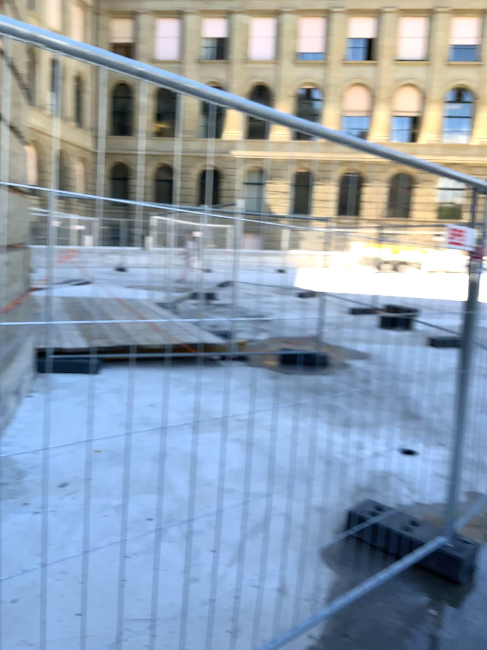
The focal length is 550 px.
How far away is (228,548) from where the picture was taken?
2.88 metres

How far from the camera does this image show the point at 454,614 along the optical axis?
2.51 meters

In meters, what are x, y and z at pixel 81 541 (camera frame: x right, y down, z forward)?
(-0.86, 1.14, 2.86)

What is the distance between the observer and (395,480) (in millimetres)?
3770

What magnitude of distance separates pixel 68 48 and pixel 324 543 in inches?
107

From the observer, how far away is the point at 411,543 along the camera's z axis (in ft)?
9.71

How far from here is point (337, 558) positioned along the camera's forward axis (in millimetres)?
2887

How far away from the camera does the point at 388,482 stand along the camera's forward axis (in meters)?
3.73

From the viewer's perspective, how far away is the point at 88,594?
2.46 m

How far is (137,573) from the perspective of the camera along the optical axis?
262cm

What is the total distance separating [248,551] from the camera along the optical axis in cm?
287

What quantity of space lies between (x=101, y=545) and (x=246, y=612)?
849 millimetres

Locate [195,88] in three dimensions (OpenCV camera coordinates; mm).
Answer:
(-120, -572, 1337)

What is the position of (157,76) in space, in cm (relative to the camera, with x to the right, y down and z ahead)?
(-21, -60, 134)
